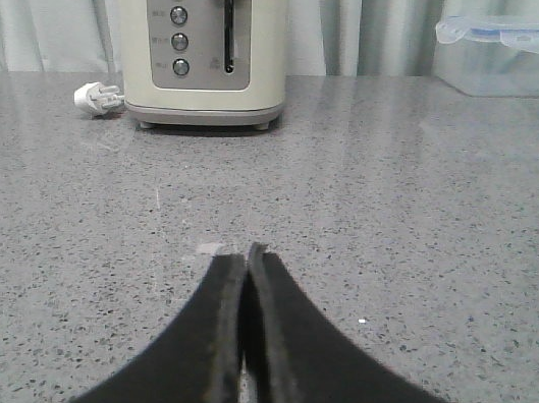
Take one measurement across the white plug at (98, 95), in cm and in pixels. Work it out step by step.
Real size ≈ 3.1 cm
Edges: (98, 82), (98, 114)
Size in pixels = 114 − 82 = 32 px
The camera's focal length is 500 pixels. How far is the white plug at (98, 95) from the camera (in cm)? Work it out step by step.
Distance = focal length × real size / size in pixels = 500 × 3.1 / 32 = 48.4 cm
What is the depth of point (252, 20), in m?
0.40
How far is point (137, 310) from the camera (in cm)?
23.3
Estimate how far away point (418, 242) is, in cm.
28.9
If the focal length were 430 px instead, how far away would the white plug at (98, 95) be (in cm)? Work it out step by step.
Distance = focal length × real size / size in pixels = 430 × 3.1 / 32 = 41.7 cm
